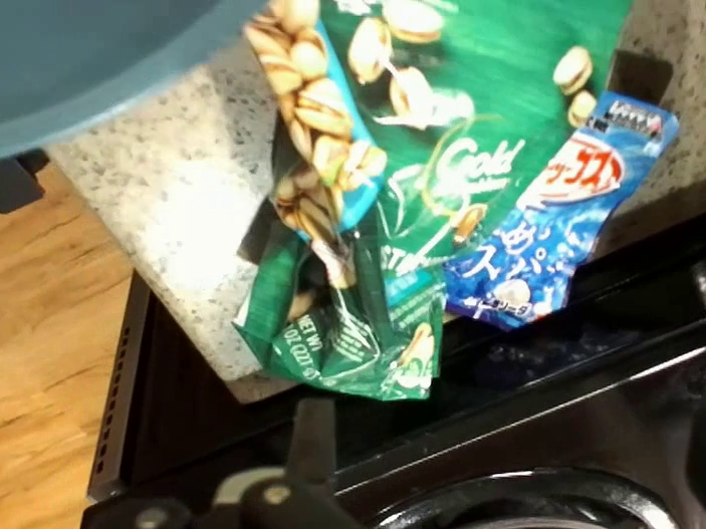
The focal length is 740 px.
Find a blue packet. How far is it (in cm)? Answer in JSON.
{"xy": [564, 216], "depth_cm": 31.8}
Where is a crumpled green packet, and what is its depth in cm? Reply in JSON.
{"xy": [478, 111], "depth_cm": 26.4}
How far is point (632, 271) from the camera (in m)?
0.35
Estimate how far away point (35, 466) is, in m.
1.55
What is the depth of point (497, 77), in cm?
26.3
